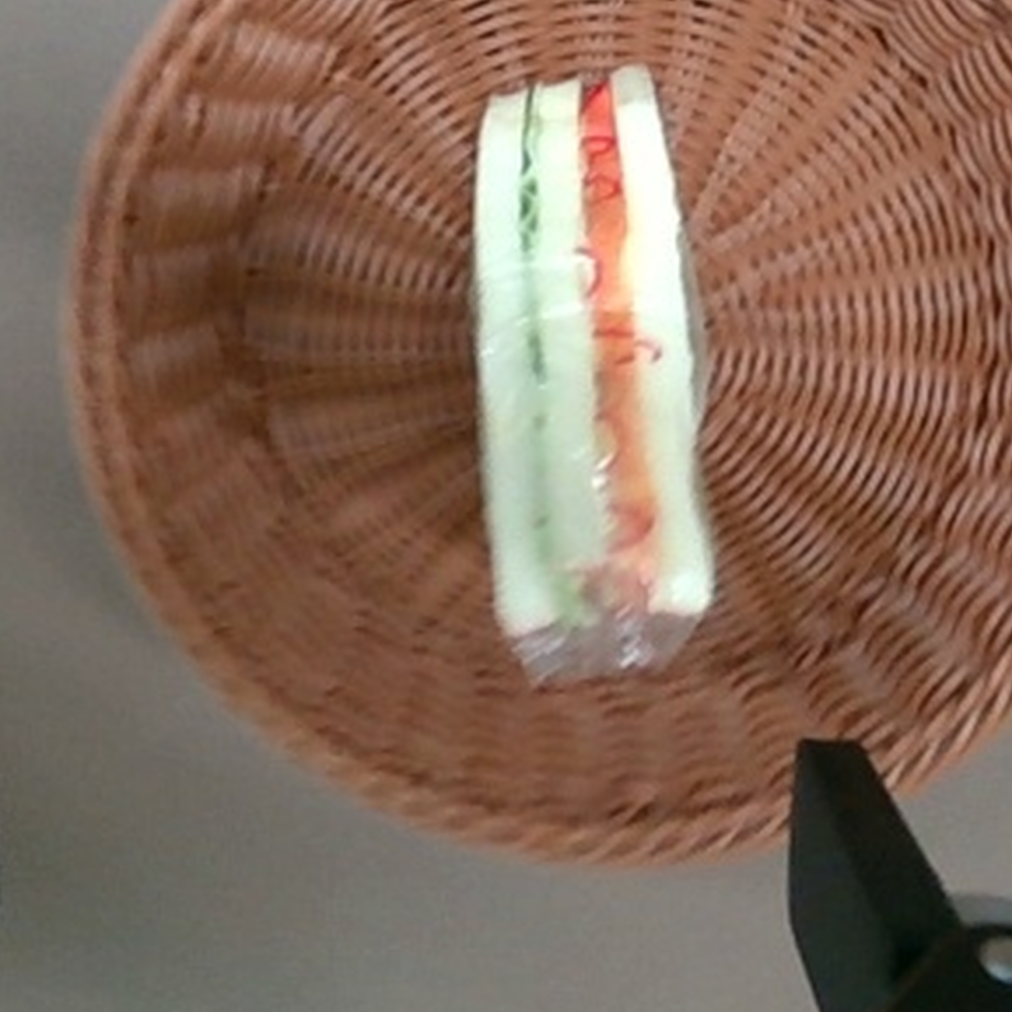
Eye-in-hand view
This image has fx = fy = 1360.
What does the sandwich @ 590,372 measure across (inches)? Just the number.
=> 2.0
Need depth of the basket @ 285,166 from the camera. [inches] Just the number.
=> 15.3
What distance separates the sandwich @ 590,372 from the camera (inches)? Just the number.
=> 12.1
